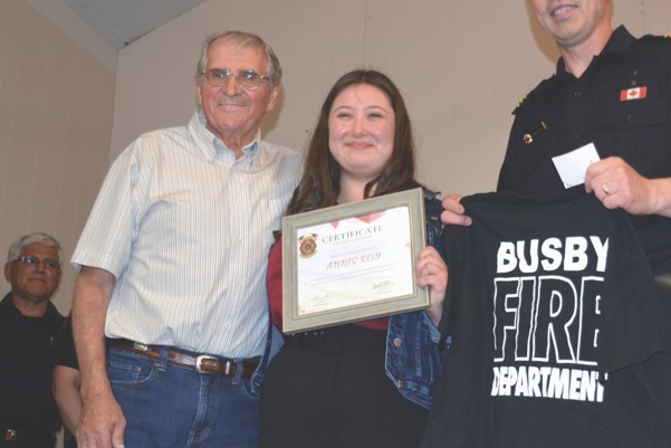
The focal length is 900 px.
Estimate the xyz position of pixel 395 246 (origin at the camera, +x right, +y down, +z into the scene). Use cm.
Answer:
(13, 5, 195)

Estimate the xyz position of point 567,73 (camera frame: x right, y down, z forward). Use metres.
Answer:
(0.54, -0.35, 2.09)

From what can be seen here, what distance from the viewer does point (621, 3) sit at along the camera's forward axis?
191 inches

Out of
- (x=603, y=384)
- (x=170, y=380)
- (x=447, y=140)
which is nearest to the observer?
(x=603, y=384)

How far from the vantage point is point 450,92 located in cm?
507

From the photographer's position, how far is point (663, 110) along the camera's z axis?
1.80 metres

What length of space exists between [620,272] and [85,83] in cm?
439

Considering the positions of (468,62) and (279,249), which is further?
(468,62)

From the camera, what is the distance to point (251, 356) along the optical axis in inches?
84.7

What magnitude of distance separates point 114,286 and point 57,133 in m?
3.18

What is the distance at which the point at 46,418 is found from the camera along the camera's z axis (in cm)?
390

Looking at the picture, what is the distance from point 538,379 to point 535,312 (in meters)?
0.13

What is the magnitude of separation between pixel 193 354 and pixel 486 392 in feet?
2.27

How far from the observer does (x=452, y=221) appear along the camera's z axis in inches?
76.0

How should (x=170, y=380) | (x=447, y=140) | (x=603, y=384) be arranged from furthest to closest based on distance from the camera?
(x=447, y=140)
(x=170, y=380)
(x=603, y=384)

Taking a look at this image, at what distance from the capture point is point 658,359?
1.60 m

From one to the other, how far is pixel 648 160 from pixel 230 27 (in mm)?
4192

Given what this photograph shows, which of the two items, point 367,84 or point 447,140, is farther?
point 447,140

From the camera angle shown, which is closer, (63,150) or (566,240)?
(566,240)

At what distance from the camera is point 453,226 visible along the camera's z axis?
6.38 ft

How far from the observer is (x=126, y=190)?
2209 millimetres

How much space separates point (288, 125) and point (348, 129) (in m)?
3.21

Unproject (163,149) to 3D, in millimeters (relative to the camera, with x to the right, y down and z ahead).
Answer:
(-429, -186, 2278)
